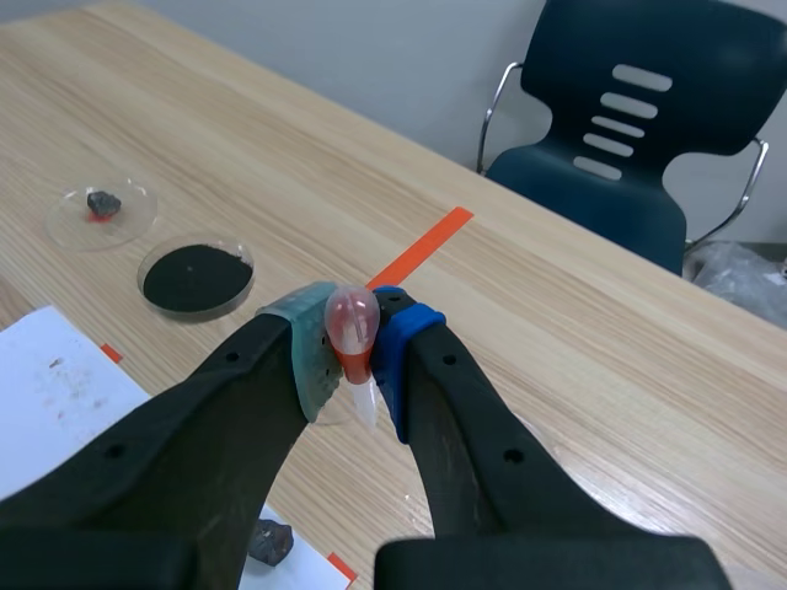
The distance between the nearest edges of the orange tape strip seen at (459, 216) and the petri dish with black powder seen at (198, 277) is 3.7 in.
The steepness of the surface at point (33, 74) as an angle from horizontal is 0 deg.
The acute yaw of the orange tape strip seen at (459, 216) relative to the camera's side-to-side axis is 52 deg.
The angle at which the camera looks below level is 50 deg.
